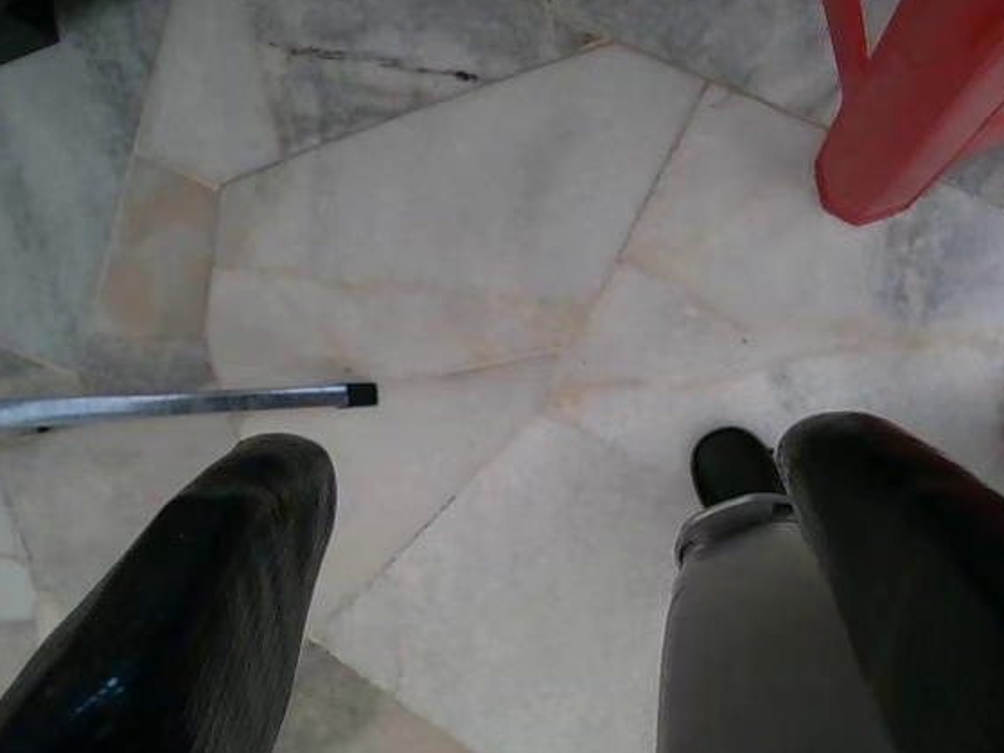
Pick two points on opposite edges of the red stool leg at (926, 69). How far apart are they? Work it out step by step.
Actual span ≈ 7.7 cm
Endpoints: (886, 31), (984, 124)
Span in pixels = √((984 - 886)² + (124 - 31)²) = 135 px
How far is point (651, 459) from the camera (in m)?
0.63
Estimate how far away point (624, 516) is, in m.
0.64
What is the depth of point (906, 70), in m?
0.40
